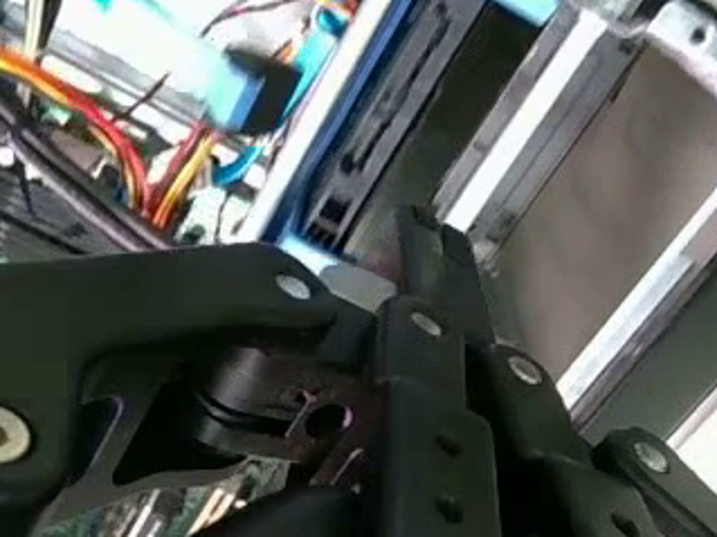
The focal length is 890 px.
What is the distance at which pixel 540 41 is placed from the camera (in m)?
0.18

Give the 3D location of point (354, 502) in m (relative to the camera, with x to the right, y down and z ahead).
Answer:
(0.000, 0.024, 0.088)

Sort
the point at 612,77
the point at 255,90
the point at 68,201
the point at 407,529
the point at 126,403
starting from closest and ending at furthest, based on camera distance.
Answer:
the point at 407,529, the point at 126,403, the point at 255,90, the point at 68,201, the point at 612,77

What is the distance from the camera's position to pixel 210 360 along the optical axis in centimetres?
10.6

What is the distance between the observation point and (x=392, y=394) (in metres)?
0.10

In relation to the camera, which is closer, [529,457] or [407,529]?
[407,529]

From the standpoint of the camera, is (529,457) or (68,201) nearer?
(529,457)

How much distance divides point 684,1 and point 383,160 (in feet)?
0.22

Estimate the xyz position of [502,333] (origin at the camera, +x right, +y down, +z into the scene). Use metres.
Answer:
(0.050, 0.023, 0.311)

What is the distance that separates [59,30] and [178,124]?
5.4cm

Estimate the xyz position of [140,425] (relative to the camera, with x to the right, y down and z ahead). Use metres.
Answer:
(-0.026, 0.019, 0.107)

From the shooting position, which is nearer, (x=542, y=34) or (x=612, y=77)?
(x=542, y=34)

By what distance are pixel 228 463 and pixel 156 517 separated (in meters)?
0.23

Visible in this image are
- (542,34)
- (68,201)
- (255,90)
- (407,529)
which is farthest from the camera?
(68,201)

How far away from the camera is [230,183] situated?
30.3cm

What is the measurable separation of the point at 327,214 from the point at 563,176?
160 millimetres

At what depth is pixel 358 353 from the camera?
117 mm

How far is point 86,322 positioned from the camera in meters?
0.09

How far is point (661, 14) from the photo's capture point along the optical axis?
0.17 metres

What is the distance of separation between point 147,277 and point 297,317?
2.0 cm

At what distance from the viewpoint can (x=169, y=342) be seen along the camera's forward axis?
0.316ft

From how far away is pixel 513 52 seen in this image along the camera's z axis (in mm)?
182

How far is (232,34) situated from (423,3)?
164mm
